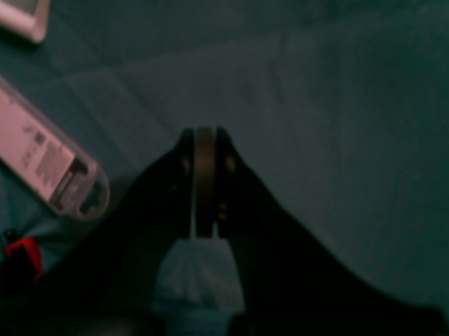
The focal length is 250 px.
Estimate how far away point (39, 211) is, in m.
0.214
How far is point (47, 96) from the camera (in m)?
0.191
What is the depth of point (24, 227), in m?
0.220
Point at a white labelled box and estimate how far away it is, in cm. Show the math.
Pixel: (27, 144)
Edges: (10, 169), (52, 122)
Size in pixels = sqrt((52 - 10)^2 + (169 - 122)^2) = 63 px
Actual size ≈ 4.8 cm
Distance from the camera = focal length * actual size / size in pixels = 250 * 4.8 / 63 = 19.0 cm
